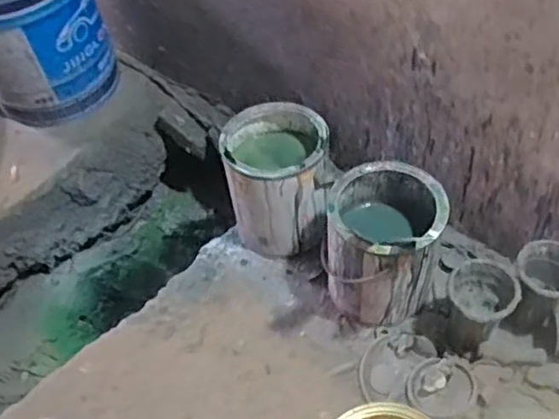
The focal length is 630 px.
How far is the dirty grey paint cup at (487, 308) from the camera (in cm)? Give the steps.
Opposite edges: (475, 259), (475, 357)
Actual size ≈ 14.2 cm
Size in the image = 357 − 259 = 98 px
Depth = focal length × actual size / size in the image = 630 × 14.2 / 98 = 91.3 cm
